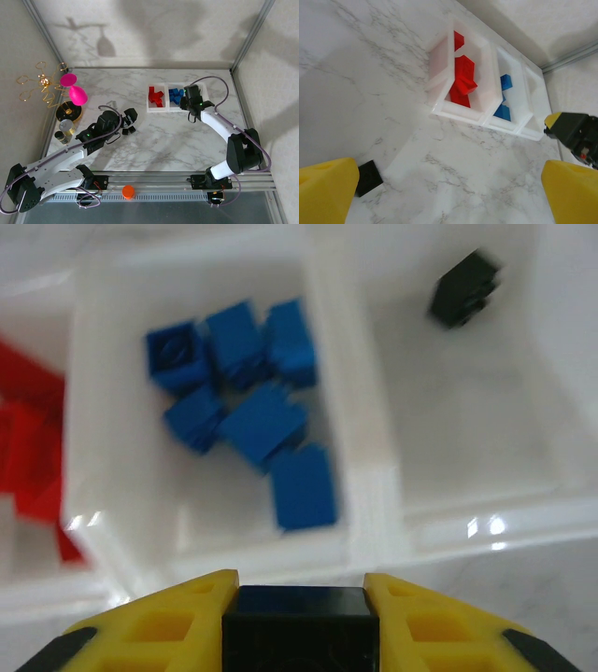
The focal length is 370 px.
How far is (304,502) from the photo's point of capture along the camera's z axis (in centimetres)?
18.9

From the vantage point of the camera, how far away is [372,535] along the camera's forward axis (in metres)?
0.165

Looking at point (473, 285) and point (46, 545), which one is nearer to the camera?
point (473, 285)

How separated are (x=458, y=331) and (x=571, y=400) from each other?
0.270 feet

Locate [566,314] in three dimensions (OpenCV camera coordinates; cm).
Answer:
(12.8, -6.6, 17.4)

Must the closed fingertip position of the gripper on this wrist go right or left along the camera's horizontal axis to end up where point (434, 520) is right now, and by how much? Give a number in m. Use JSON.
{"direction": "right", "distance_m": 0.060}

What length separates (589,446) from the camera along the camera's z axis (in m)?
0.172

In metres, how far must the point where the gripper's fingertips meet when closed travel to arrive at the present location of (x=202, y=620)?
0.032

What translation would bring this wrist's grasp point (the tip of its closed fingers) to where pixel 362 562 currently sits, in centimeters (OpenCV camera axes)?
(3.0, 1.8, 8.4)

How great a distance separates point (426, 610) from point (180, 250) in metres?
0.201

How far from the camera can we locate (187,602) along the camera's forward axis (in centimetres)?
7.3

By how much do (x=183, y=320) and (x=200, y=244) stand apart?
5.6cm

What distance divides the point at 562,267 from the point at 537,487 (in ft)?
0.369

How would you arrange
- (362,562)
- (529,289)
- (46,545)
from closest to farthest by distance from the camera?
1. (362,562)
2. (529,289)
3. (46,545)

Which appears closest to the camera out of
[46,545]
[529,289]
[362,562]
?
[362,562]

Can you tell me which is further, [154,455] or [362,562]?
[154,455]

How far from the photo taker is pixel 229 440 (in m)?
0.202

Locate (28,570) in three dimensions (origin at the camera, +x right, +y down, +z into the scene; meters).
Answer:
(-0.174, 0.077, 0.234)

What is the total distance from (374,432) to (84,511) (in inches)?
4.93

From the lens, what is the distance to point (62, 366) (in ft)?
0.835

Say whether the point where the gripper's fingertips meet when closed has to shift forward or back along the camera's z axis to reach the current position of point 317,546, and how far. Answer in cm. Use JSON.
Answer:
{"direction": "forward", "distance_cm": 7.9}

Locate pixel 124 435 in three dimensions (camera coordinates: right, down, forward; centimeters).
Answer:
(-8.5, -0.8, 17.8)

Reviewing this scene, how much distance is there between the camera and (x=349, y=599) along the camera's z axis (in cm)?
8.0

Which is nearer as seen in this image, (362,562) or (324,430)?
(362,562)

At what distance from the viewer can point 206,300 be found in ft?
0.732

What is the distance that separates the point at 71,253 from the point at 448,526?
1.171 ft

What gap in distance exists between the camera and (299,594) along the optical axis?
0.269 feet
